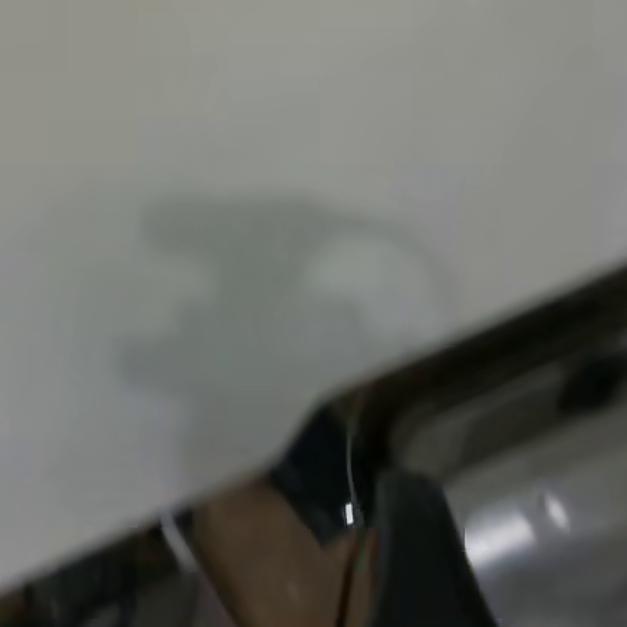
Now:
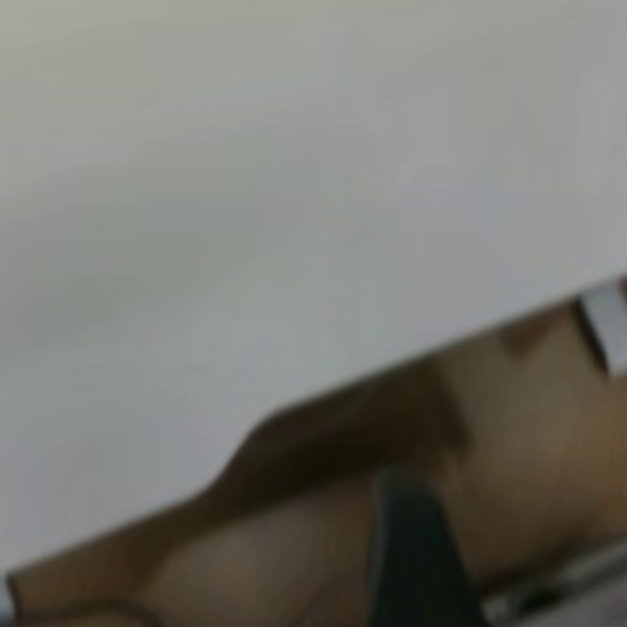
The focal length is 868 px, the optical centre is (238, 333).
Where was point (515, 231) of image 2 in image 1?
[567, 204]
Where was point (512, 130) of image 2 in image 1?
[569, 89]
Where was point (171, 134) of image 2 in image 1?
[209, 140]
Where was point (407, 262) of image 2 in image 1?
[455, 250]
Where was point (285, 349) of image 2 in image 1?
[339, 348]
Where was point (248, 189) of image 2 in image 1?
[292, 191]
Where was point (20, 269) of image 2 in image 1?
[85, 297]
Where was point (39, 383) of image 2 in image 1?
[120, 400]
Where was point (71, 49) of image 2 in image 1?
[95, 55]
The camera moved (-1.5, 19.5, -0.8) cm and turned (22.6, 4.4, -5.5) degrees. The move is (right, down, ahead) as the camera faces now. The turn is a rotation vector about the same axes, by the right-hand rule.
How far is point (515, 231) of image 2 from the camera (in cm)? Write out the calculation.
In image 1: (567, 204)
Lens distortion: small
Corrected for the turn = (567, 204) rotated by (-22.6, -4.4, 5.5) degrees = (494, 580)
Disparity in y = 580 − 231 = 349 px
Pixels from centre = 580 − 333 = 247 px
Depth = (focal length × move down − pixels from centre × move ahead) / disparity = (868 × 19.5 − 247 × (-0.8)) / 349 = (16926 − (-197.6)) / 349 = 17123.6 / 349 = 49.1 cm
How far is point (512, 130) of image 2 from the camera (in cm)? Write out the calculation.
In image 1: (569, 89)
Lens distortion: small
Corrected for the turn = (569, 89) rotated by (-22.6, -4.4, 5.5) degrees = (492, 467)
Disparity in y = 467 − 130 = 337 px
Pixels from centre = 467 − 333 = 134 px
Depth = (focal length × move down − pixels from centre × move ahead) / disparity = (868 × 19.5 − 134 × (-0.8)) / 337 = (16926 − (-107.2)) / 337 = 17033.2 / 337 = 50.5 cm
